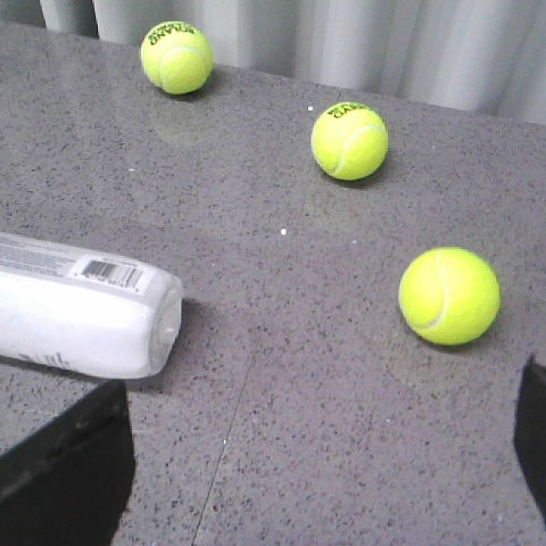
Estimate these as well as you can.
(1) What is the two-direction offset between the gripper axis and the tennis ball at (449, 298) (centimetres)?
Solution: right by 8.3 centimetres / down by 7.9 centimetres
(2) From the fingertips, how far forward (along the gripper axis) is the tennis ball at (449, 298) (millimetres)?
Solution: 232 millimetres
